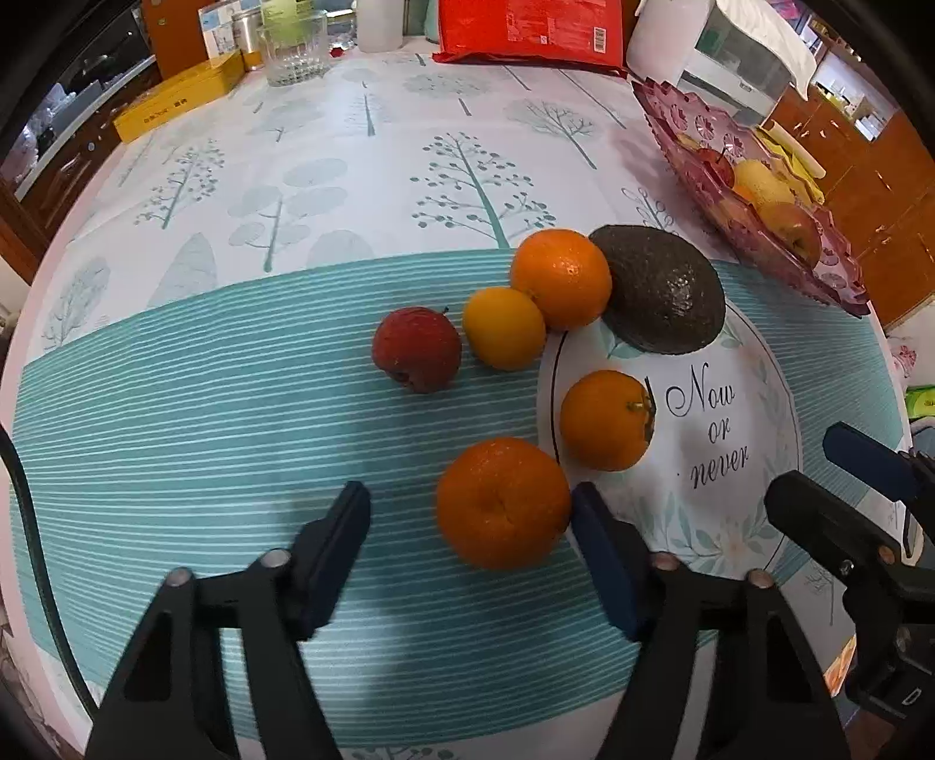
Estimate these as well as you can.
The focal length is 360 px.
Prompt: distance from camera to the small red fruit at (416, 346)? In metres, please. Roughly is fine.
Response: 0.12 metres

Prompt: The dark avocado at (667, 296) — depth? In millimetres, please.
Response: 128 millimetres

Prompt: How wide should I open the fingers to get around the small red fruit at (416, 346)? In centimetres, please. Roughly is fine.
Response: 3 centimetres

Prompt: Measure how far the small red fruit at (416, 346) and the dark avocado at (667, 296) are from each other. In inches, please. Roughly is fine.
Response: 4 inches

